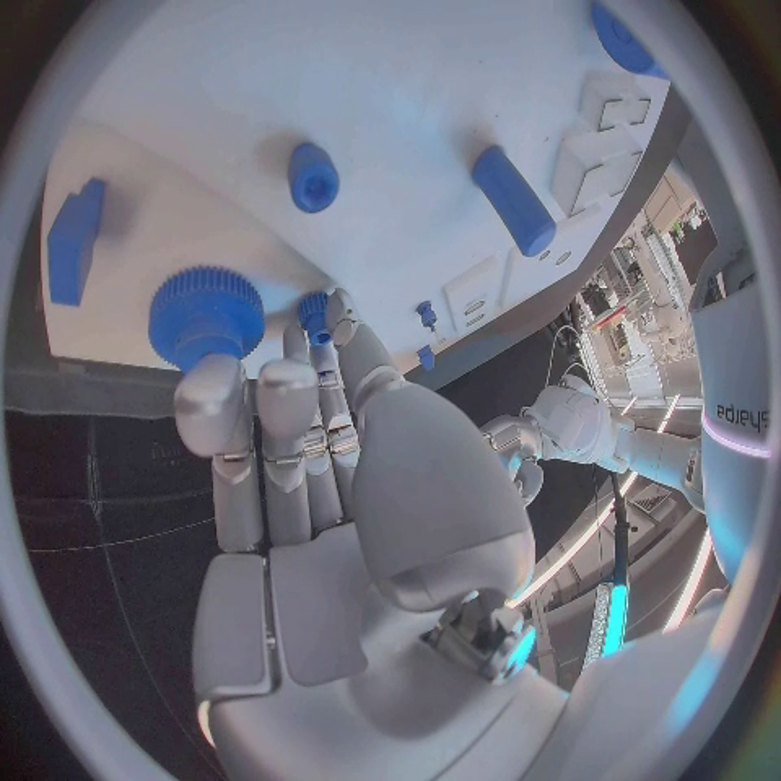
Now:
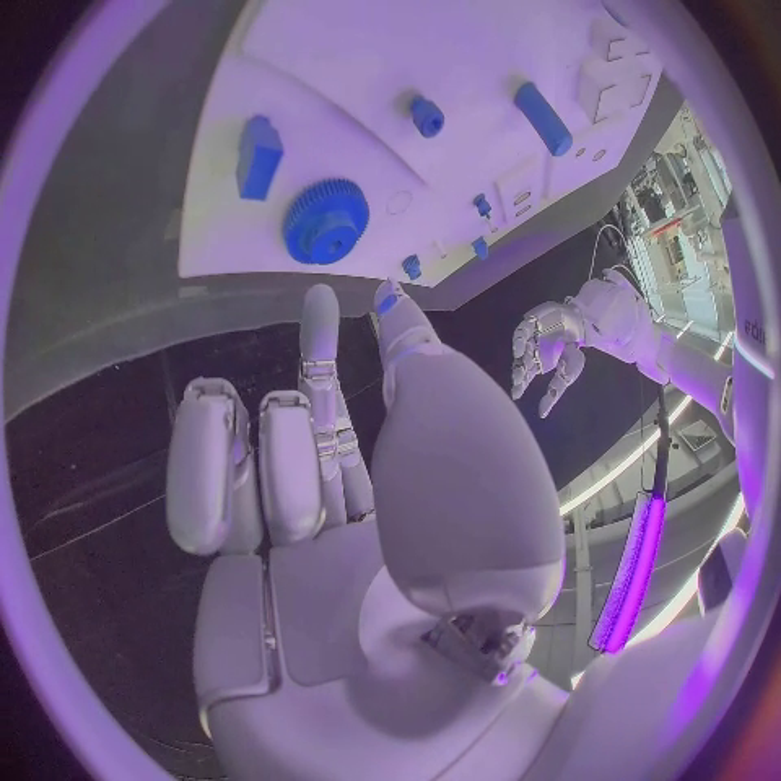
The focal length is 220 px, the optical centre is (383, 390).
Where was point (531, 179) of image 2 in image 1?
[486, 285]
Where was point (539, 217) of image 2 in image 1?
[491, 325]
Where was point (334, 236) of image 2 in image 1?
[206, 347]
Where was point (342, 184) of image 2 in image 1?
[219, 275]
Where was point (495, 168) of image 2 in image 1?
[444, 270]
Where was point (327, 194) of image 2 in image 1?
[195, 288]
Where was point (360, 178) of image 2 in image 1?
[248, 268]
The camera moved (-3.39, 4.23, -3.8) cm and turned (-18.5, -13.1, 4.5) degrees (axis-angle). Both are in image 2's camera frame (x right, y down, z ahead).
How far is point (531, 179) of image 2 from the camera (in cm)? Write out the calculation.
Match in image 1: (486, 285)
Lens distortion: too large to triangulate
Depth ≈ 16.3 cm
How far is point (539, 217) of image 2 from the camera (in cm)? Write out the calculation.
Match in image 1: (491, 325)
Lens distortion: too large to triangulate
Depth ≈ 27.5 cm
